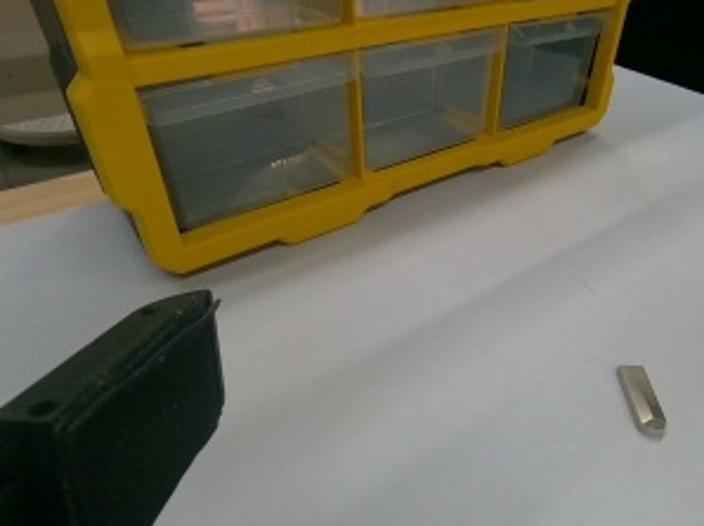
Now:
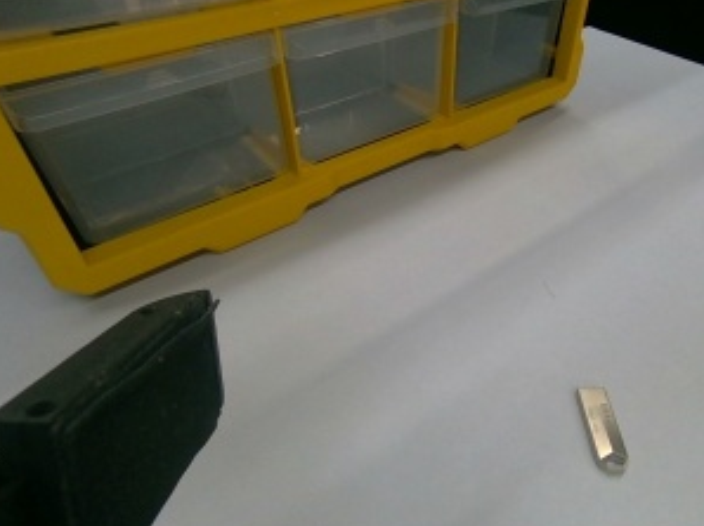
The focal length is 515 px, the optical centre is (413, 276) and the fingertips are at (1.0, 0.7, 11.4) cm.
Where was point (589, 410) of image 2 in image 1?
[630, 384]
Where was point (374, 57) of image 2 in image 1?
[425, 83]
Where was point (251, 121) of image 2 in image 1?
[317, 134]
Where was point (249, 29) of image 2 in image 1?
[334, 49]
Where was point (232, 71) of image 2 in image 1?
[317, 83]
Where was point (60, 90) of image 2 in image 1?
[184, 92]
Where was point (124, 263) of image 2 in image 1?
[212, 246]
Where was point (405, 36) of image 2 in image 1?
[461, 61]
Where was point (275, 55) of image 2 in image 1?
[352, 72]
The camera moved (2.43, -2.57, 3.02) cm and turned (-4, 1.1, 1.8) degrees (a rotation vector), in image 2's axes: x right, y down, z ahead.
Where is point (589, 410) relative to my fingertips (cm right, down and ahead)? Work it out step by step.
Match in image 1: (630, 384)
Lens distortion: small
Corrected for the turn = (630, 384) rotated by (4, -1.1, -1.8) degrees = (619, 340)
Shift in y = 340 − 410 = -70 px
Pixels from centre = 340 − 276 = 64 px
Depth = (focal length × move down − pixels from centre × move ahead) ÷ shift = (515 × (-2.57) − 64 × 3.02) ÷ (-70) = (-1323.55 − 193.28) ÷ (-70) = -1516.83 ÷ (-70) = 21.7 cm
Right of the camera = (x − centre x) × depth ÷ focal length = (589 − 413) × 21.7 ÷ 515 = 7.4 cm
Down from the camera = (y − centre y) × depth ÷ focal length = (410 − 276) × 21.7 ÷ 515 = 5.6 cm
Offset = (right, down, depth) − fingertips = (7.4, 5.6, 21.7) − (1.0, 0.7, 11.4) = (6.4, 4.9, 10.3) cm
Between the fingers? no
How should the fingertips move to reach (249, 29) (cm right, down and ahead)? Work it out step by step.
Match in image 1: (334, 49)
Lens distortion: small
Corrected for the turn = (334, 49) rotated by (4, -1.1, -1.8) degrees = (313, 7)
Shift in x = 313 − 249 = 64 px
Pixels from centre = 313 − 413 = -100 px
Depth = (focal length × move right − pixels from centre × move ahead) ÷ shift = (515 × 2.43 − (-100) × 3.02) ÷ 64 = (1251.45 − (-302)) ÷ 64 = 1553.45 ÷ 64 = 24.3 cm
Right of the camera = (x − centre x) × depth ÷ focal length = (249 − 413) × 24.3 ÷ 515 = -7.7 cm
Down from the camera = (y − centre y) × depth ÷ focal length = (29 − 276) × 24.3 ÷ 515 = -11.7 cm
Offset = (right, down, depth) − fingertips = (-7.7, -11.7, 24.3) − (1.0, 0.7, 11.4) = (-8.7, -12.4, 12.9) cm
Between the fingers? no
